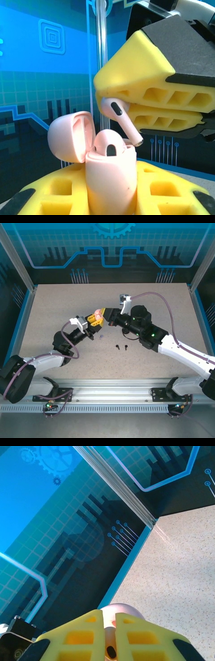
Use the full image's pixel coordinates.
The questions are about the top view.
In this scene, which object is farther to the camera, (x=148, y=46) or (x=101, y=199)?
(x=148, y=46)

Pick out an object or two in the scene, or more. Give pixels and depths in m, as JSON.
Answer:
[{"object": "pale pink earbud", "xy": [125, 123], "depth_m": 0.085}, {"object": "open pink case", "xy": [110, 172], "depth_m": 0.059}]

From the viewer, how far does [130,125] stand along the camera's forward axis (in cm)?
8.5

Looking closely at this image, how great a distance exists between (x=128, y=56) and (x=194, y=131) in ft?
0.217

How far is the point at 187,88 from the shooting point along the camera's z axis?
0.080m

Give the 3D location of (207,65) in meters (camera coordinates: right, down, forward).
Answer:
(0.045, -0.019, 0.077)

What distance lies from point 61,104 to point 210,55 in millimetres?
674

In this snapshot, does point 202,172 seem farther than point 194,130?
Yes

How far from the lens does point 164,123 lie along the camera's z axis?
0.107m

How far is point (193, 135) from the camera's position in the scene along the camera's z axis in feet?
0.378

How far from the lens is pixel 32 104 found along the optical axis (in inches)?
24.07

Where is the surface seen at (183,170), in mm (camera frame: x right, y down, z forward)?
(308, 257, 701)

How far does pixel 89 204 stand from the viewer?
2.49 inches

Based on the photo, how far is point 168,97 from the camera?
86 mm

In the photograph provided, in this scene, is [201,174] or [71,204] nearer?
[71,204]

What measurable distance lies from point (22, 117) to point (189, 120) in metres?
0.587

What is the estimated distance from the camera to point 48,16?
25.45 inches

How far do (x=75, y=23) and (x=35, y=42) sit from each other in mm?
220
